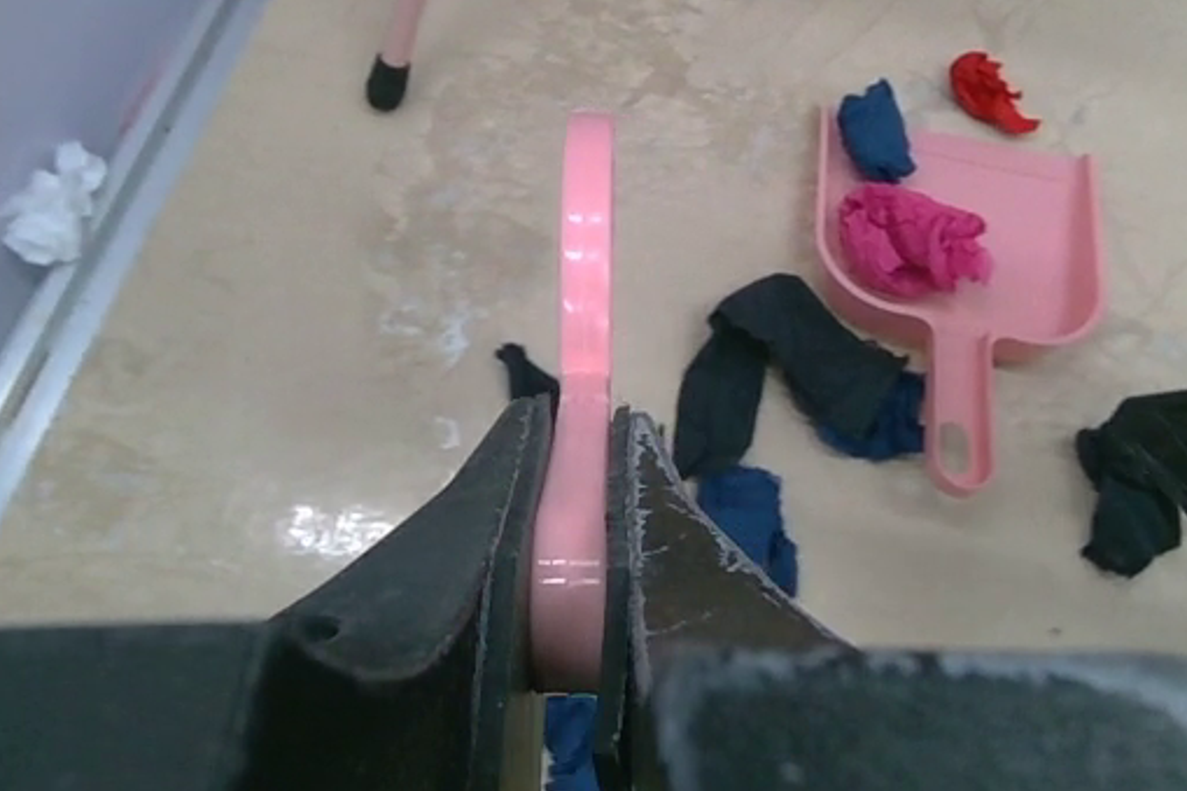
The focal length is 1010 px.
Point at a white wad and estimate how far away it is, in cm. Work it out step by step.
Position in the image: (50, 206)
Endpoints: (18, 255), (106, 161)
Apparent span = sqrt((106 - 18)^2 + (255 - 161)^2) = 129 px
Real span ≈ 5.9 cm
Depth = focal length * real span / apparent span = 1010 * 5.9 / 129 = 46.2 cm
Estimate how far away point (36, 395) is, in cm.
43.7
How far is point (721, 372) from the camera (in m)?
0.456
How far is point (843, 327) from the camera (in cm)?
47.2
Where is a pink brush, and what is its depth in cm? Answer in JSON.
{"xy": [586, 262], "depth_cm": 17.9}
